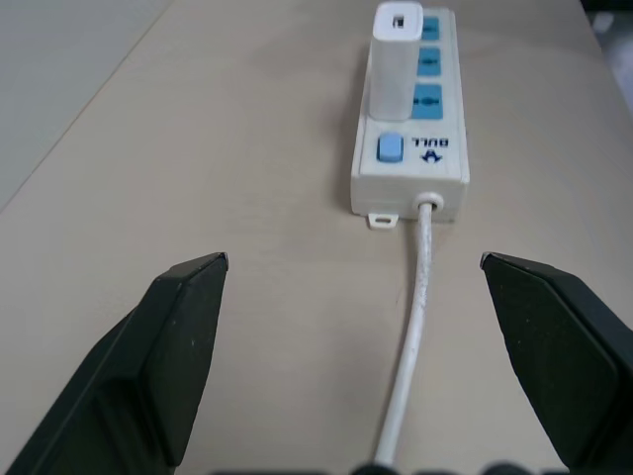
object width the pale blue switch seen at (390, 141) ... 1.2 centimeters.
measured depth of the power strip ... 19.1 centimeters.
